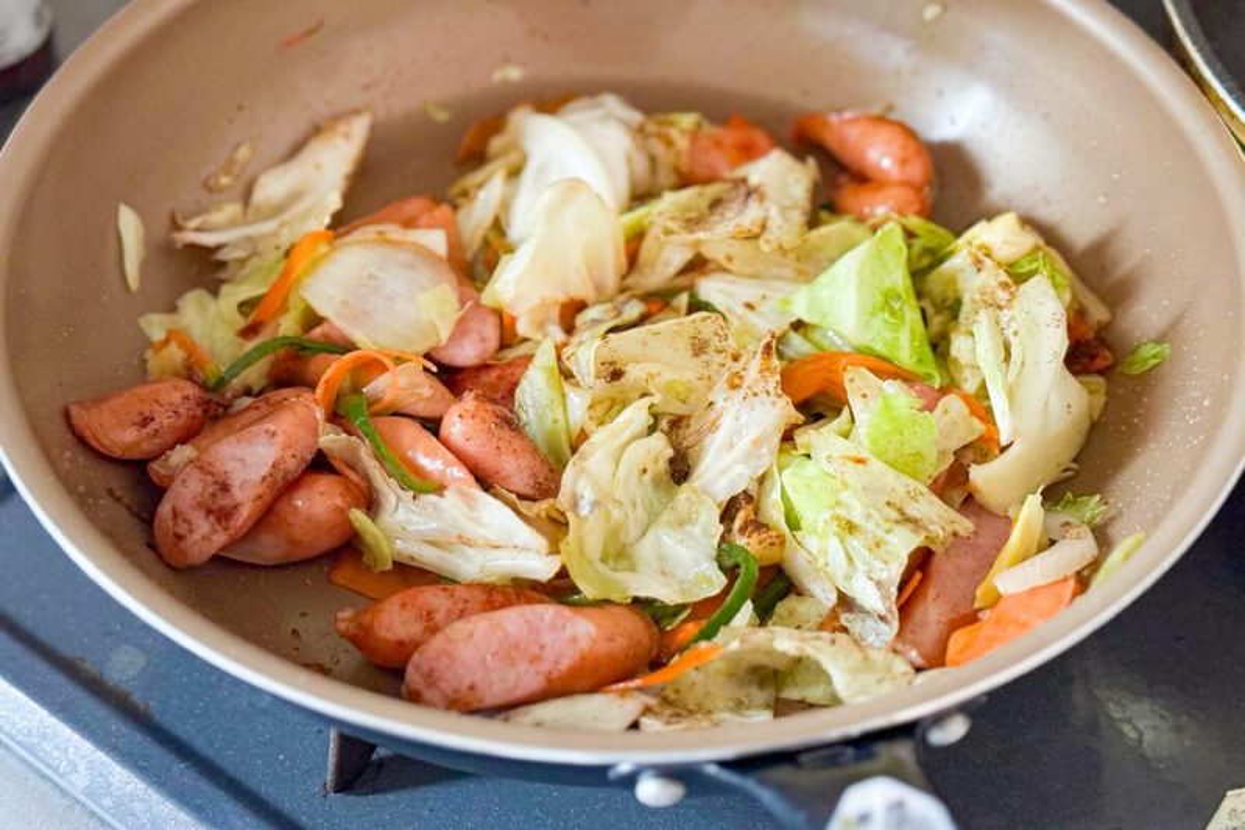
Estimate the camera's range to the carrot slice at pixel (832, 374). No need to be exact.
~50 centimetres
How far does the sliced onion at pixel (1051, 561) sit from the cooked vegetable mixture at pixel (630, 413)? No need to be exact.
~11 centimetres
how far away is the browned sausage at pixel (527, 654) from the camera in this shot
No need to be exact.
~43 centimetres
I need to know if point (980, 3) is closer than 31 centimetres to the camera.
no
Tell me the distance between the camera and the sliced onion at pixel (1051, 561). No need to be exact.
~45 centimetres
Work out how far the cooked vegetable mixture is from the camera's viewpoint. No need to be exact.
~49 centimetres
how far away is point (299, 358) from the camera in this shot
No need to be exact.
~52 centimetres
